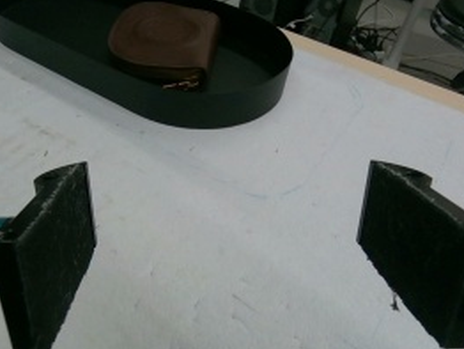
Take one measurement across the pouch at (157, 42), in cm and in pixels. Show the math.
Actual span ≈ 8.6 cm
Edges: (108, 33), (212, 54)
Apparent span = √((212 − 108)² + (54 − 33)²) = 106 px
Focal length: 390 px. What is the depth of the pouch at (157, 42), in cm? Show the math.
Depth = focal length × actual span ÷ apparent span = 390 × 8.6 ÷ 106 = 31.6 cm
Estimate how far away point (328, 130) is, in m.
0.283
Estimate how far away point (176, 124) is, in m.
0.274
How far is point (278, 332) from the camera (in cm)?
17.5
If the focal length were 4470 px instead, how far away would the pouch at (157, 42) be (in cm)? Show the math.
Depth = focal length × actual span ÷ apparent span = 4470 × 8.6 ÷ 106 = 362.7 cm
